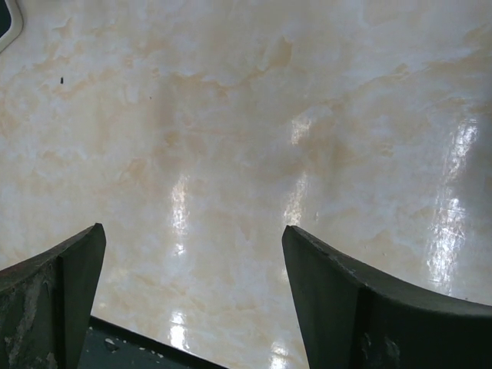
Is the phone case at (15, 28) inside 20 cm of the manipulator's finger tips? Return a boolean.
False

